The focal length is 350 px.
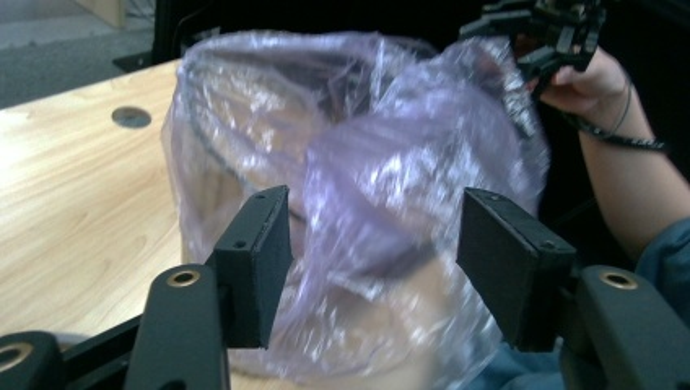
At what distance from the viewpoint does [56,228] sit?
1.173 ft

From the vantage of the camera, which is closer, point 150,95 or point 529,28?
point 529,28

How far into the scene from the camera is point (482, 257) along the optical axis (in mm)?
96

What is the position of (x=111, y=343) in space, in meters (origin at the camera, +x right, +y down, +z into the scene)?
(-0.039, 0.025, 0.059)

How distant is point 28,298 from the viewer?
310 millimetres

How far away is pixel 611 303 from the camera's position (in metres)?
0.063

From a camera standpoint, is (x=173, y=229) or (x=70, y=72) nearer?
(x=173, y=229)

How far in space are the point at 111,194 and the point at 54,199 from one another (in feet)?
0.170

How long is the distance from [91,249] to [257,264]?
0.377m

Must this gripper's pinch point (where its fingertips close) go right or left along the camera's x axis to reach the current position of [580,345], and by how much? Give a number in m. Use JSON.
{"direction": "right", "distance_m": 0.036}

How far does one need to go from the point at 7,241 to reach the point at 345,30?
47.15 inches

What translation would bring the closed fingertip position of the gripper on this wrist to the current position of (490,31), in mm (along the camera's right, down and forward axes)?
(132, -167, 228)

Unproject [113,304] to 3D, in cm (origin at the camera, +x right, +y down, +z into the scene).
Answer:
(-21.9, 10.4, 33.1)

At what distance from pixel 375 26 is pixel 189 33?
89.2cm

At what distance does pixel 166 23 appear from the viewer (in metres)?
1.489

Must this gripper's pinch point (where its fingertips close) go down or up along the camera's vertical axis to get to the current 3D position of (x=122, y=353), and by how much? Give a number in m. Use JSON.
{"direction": "down", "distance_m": 0.020}

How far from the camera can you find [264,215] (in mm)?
82

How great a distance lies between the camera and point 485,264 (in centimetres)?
9.4

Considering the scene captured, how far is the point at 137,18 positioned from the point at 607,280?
2.378m

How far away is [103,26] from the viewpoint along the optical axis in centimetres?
172.9

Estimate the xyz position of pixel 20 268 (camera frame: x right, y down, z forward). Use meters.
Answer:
(-0.298, 0.068, 0.322)

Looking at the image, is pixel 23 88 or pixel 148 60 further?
pixel 148 60

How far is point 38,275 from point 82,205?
3.44 inches

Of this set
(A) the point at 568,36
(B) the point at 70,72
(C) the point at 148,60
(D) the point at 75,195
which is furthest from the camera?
(C) the point at 148,60

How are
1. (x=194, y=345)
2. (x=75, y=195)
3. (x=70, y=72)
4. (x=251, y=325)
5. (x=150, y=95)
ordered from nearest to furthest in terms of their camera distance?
1. (x=194, y=345)
2. (x=251, y=325)
3. (x=75, y=195)
4. (x=150, y=95)
5. (x=70, y=72)

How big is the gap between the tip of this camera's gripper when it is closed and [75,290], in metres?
0.347

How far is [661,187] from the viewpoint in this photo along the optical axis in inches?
17.47
